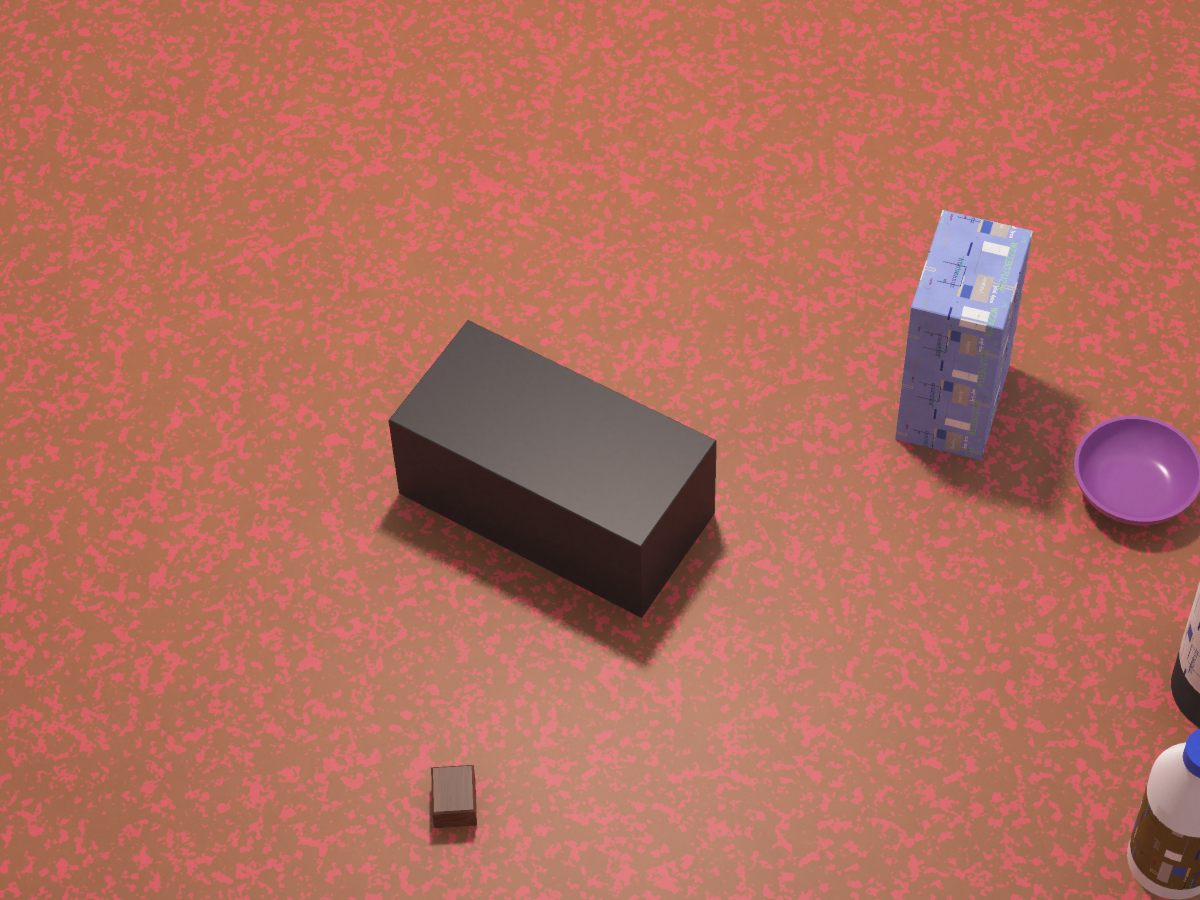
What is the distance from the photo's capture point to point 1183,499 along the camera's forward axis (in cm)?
201.3

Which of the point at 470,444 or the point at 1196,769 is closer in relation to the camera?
the point at 1196,769

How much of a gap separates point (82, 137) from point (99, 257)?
0.127 meters

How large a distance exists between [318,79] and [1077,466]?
711mm

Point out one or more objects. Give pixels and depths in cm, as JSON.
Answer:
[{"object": "box", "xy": [554, 467], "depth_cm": 194.1}]

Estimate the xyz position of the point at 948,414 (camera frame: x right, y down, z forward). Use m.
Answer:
(0.254, -0.026, 2.018)

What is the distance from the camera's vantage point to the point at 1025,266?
1.986 m

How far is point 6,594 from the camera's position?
200.4cm

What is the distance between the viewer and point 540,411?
6.457ft

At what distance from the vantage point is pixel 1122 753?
6.276 ft

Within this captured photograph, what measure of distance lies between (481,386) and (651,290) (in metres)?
0.222

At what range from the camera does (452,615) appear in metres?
1.986

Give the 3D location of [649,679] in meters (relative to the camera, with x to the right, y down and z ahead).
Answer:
(0.035, 0.162, 1.953)

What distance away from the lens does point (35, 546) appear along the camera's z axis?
2026mm

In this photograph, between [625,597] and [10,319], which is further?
[10,319]

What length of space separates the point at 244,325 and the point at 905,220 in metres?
0.524

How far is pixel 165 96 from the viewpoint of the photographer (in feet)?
7.451
